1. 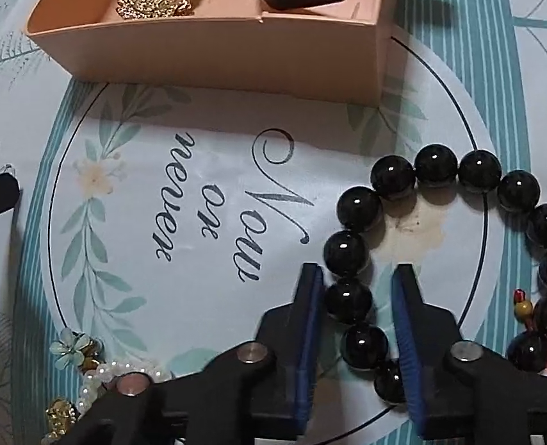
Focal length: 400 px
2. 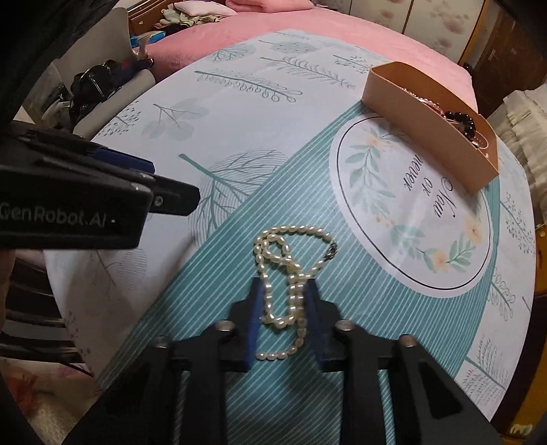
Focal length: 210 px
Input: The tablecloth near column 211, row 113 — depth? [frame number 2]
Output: About 19.0 centimeters.
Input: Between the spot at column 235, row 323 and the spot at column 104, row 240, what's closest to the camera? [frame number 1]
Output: Pretty sure it's the spot at column 235, row 323.
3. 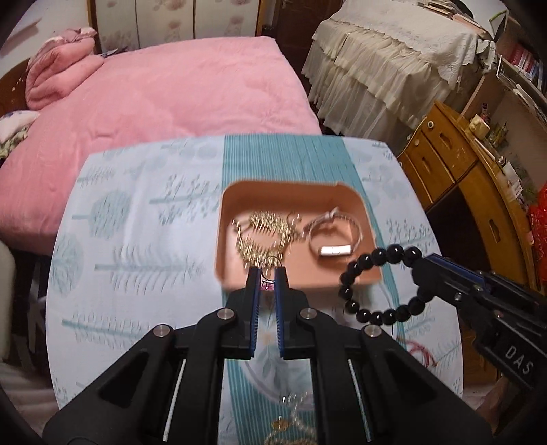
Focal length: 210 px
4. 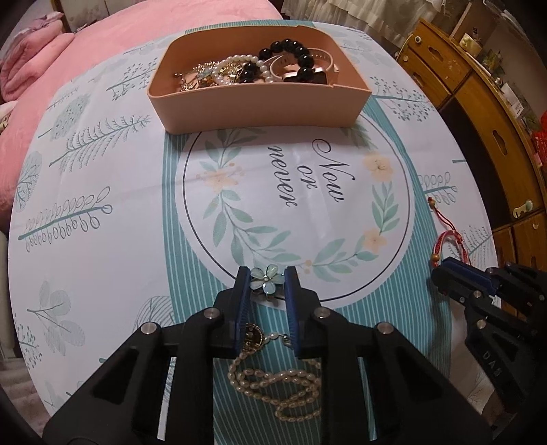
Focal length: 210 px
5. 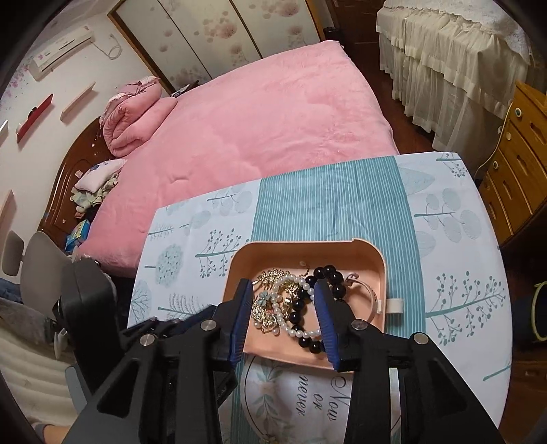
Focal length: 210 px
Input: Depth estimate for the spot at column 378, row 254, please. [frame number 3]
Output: It's roughly 14.8 centimeters from the lens.
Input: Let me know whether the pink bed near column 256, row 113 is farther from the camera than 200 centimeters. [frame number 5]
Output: No
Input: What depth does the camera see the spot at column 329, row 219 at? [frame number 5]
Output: 28.3 centimeters, roughly.
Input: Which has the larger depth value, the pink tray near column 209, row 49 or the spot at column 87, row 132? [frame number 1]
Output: It's the spot at column 87, row 132.
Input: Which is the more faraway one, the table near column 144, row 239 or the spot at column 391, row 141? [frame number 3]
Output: the spot at column 391, row 141
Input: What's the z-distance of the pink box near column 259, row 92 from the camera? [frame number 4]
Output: It's roughly 13.4 centimeters from the lens.
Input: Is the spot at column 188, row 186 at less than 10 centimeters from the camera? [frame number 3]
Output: No
